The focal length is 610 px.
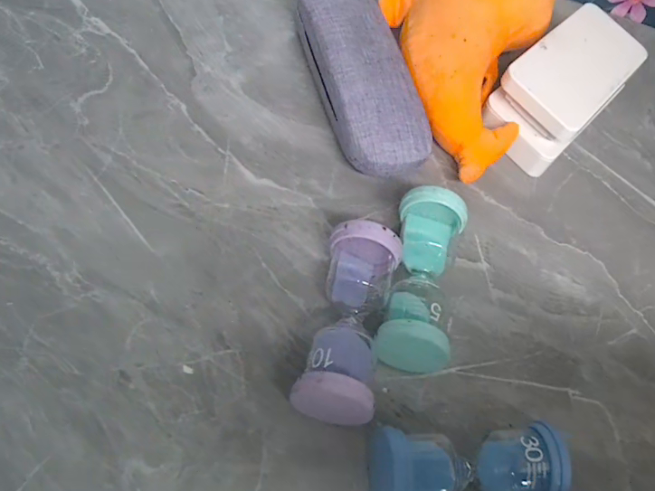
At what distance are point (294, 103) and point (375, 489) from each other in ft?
0.81

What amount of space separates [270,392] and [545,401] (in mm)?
168

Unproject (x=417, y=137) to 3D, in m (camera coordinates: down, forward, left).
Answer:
(-0.066, 0.395, -0.061)

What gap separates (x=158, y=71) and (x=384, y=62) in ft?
0.48

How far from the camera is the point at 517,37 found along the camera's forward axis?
45.3 centimetres

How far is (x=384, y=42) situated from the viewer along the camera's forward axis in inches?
16.55

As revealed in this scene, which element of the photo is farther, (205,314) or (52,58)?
(52,58)

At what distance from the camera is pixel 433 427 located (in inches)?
13.36

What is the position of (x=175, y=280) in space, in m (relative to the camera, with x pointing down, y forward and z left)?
(0.018, 0.350, 0.081)

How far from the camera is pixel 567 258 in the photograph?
0.42 m

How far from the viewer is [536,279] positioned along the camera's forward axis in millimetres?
403

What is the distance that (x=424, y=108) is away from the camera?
16.71 inches

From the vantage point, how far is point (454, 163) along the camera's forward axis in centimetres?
43.7

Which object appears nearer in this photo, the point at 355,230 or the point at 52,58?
the point at 355,230

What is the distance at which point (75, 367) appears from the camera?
318 mm

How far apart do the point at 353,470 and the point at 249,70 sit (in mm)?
260

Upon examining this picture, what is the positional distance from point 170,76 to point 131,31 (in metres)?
0.04

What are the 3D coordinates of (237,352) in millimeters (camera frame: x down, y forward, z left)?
(54, 338, 46)

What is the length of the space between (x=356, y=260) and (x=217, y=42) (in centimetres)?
18.7

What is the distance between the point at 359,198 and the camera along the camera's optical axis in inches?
15.87
